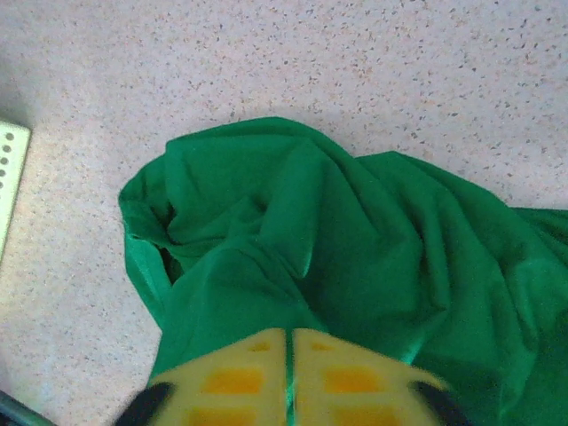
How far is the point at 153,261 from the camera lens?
30.1 cm

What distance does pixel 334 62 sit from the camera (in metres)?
0.268

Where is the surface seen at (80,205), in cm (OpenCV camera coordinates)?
(-22.8, -1.2, 38.3)

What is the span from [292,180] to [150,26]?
0.262 m

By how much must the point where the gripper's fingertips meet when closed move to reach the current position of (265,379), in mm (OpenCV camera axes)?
(-5, -3, -27)

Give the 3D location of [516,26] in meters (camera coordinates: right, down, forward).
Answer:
(0.147, -0.121, 0.219)

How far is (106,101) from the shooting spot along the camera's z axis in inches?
14.64

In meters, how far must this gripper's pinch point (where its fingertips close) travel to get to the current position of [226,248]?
0.100

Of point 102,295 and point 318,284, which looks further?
point 102,295

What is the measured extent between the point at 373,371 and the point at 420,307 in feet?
0.451

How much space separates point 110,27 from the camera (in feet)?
1.229

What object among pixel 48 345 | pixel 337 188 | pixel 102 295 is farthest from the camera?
pixel 48 345

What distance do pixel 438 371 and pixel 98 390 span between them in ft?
1.122

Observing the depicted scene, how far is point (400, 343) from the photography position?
0.185 metres

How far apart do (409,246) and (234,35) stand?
24.0 centimetres

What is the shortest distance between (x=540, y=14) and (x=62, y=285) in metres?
0.491

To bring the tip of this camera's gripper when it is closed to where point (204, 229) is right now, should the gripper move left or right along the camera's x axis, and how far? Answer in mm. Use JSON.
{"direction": "left", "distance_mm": 62}

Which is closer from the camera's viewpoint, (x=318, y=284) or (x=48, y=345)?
(x=318, y=284)

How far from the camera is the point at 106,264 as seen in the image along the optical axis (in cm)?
36.2

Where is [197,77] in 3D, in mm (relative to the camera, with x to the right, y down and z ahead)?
(-82, -130, 323)

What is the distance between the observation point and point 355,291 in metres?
0.198

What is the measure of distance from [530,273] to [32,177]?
0.507 m

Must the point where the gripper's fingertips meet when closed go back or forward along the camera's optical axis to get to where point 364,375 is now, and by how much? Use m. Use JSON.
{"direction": "back", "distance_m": 0.023}

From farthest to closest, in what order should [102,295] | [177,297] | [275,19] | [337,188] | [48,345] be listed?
1. [48,345]
2. [102,295]
3. [275,19]
4. [337,188]
5. [177,297]

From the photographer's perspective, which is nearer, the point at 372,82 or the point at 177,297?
the point at 177,297

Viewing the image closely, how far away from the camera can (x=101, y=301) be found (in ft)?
1.192

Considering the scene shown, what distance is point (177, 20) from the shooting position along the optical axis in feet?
1.102
